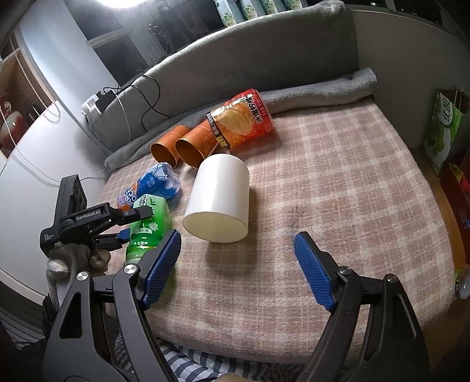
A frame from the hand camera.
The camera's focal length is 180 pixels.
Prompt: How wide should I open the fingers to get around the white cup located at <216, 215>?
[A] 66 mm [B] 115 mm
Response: A

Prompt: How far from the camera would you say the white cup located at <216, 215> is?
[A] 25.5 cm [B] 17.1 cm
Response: B

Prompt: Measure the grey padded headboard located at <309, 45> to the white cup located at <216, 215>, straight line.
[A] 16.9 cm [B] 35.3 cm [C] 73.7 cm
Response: B

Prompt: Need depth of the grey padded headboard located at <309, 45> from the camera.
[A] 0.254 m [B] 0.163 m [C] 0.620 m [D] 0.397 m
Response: A

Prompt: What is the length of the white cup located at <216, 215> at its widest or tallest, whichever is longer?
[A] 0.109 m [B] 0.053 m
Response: A

